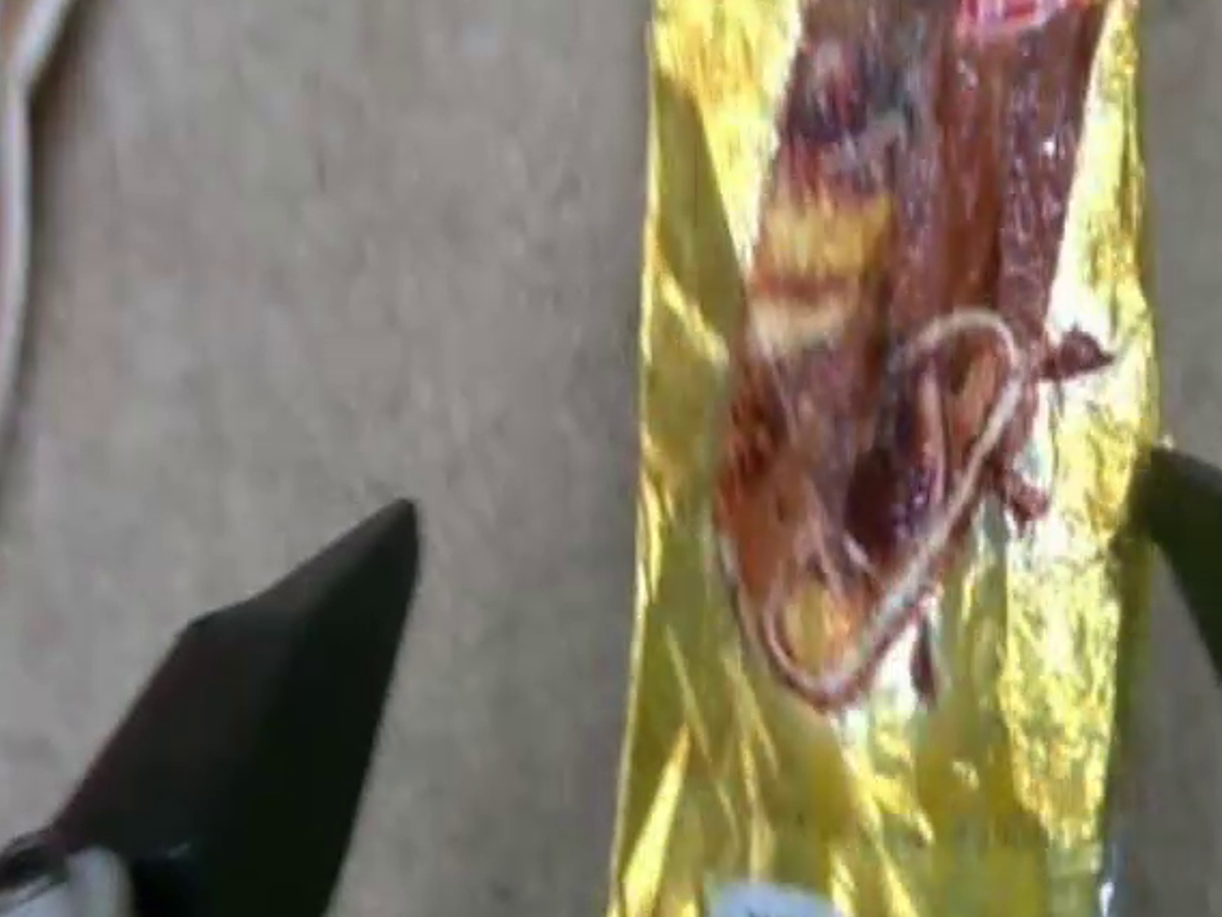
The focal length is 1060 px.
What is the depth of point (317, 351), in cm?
16.0
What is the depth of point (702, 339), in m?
0.145
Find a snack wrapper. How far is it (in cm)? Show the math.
Location: (900, 328)
Edge pixels: (642, 408), (1153, 437)
Size in pixels = sqrt((1153 - 642)^2 + (437 - 408)^2) = 512 px
Actual size ≈ 6.4 cm
Depth = focal length * actual size / size in pixels = 1060 * 6.4 / 512 = 13.2 cm
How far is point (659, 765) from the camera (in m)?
0.129
